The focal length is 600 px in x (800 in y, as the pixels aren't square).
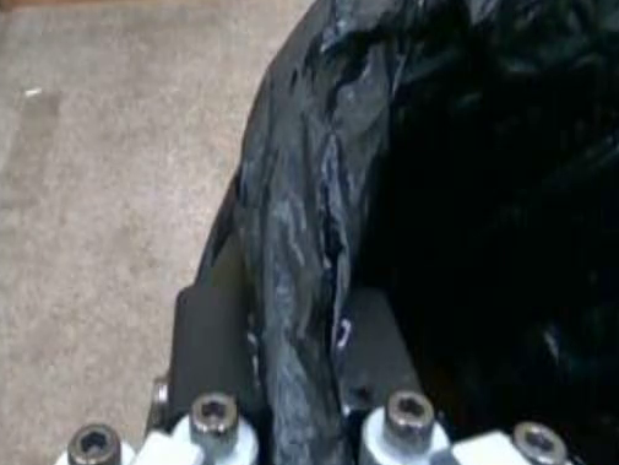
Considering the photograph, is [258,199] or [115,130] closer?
[258,199]

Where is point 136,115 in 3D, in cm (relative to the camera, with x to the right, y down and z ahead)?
(-21.7, -11.0, 73.3)

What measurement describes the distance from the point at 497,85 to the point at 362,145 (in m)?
0.06

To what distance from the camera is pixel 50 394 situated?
0.48m

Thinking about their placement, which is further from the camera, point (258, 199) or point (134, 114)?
point (134, 114)

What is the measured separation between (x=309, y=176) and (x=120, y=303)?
1.549 feet

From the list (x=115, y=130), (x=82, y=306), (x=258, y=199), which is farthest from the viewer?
(x=115, y=130)

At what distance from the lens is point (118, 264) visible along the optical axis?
1.891 feet

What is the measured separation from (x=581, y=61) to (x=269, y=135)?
0.09 metres

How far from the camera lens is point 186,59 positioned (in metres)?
0.82

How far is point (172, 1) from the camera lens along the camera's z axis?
917mm

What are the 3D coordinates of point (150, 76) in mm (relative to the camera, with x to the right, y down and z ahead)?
(-215, -157, 789)

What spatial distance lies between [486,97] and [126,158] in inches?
22.68

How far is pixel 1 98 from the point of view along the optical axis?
0.74 meters

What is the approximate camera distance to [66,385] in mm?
486

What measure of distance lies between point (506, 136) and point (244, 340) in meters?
0.10

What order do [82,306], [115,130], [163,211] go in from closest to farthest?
[82,306] < [163,211] < [115,130]

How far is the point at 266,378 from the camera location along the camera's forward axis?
0.10m

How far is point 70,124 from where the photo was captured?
714 mm

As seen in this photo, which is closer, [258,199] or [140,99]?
[258,199]

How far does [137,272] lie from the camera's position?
22.51 inches

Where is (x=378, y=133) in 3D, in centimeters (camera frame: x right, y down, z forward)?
(1.3, -1.5, 12.5)

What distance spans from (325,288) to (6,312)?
51.5 cm
